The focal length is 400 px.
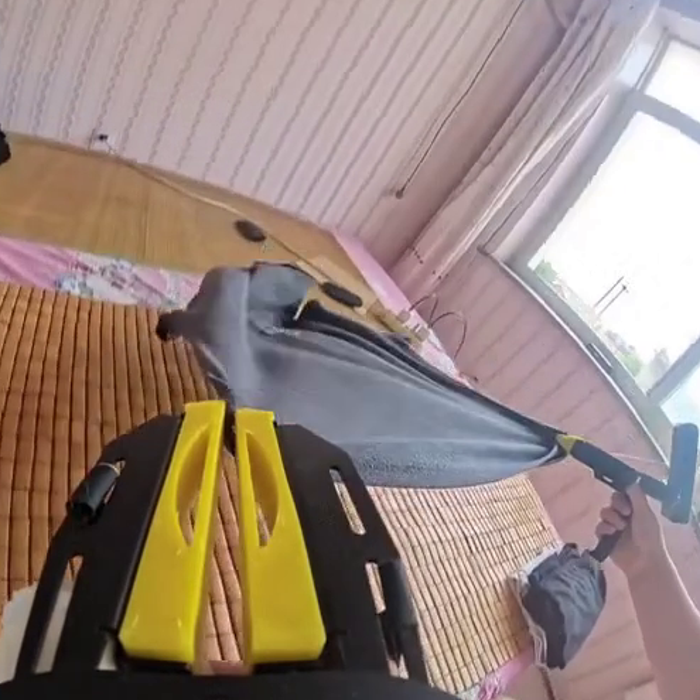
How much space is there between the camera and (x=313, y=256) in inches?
64.94

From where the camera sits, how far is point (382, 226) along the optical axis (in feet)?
7.433

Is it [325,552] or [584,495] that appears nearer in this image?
[325,552]

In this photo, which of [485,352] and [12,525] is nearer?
[12,525]

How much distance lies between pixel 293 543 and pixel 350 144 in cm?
204.7

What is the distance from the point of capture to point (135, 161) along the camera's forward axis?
144.5cm

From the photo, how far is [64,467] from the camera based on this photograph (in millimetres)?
377

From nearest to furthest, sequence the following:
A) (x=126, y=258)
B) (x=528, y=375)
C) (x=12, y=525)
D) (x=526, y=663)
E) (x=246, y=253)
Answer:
(x=12, y=525), (x=526, y=663), (x=126, y=258), (x=246, y=253), (x=528, y=375)

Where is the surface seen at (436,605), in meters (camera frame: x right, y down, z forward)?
(0.176, 0.430, 0.609)

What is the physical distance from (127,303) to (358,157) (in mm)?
1554

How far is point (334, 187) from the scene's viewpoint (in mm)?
1999

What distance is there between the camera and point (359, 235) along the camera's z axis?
2.264m

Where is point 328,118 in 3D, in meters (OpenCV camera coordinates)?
(-0.039, -1.068, 1.708)

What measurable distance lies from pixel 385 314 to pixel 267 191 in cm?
89.5

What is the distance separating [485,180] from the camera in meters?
2.023

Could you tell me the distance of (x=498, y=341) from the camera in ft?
6.435

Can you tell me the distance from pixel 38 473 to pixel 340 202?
1.980 m

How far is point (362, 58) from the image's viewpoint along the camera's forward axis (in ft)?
5.107

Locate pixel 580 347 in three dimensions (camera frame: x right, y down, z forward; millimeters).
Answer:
(1035, -37, 1678)

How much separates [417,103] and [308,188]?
2.283 ft

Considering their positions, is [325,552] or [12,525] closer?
[325,552]

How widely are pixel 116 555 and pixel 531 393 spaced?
1951 millimetres

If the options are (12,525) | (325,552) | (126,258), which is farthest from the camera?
(126,258)
